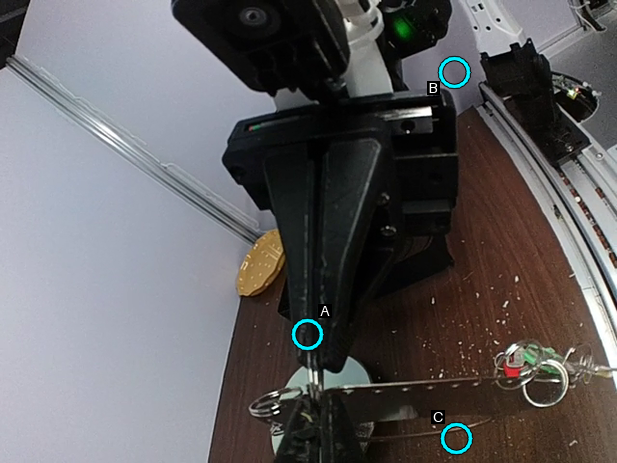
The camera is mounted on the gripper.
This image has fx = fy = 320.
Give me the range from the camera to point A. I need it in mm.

100

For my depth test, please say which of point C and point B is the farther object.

point B

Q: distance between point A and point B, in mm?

632

